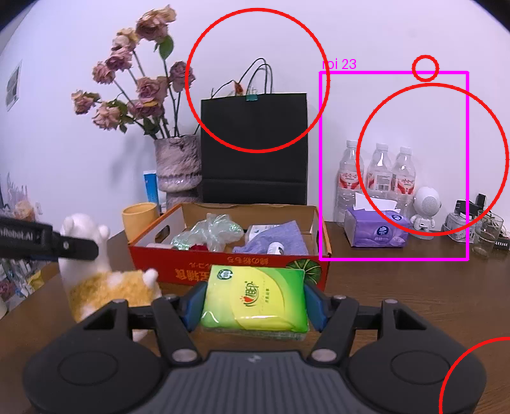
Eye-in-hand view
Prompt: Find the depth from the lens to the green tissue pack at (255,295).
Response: 13.0 cm

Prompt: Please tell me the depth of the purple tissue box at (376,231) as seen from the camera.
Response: 46.8 cm

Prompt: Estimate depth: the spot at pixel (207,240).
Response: 45.6 cm

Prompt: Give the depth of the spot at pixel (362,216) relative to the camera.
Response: 48.1 cm

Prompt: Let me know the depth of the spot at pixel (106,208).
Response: 88.5 cm

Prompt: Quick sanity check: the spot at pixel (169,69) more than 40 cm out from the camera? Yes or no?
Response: yes

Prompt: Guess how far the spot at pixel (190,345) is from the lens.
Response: 6.1 cm

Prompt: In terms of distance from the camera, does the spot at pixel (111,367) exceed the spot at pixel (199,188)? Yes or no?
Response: no

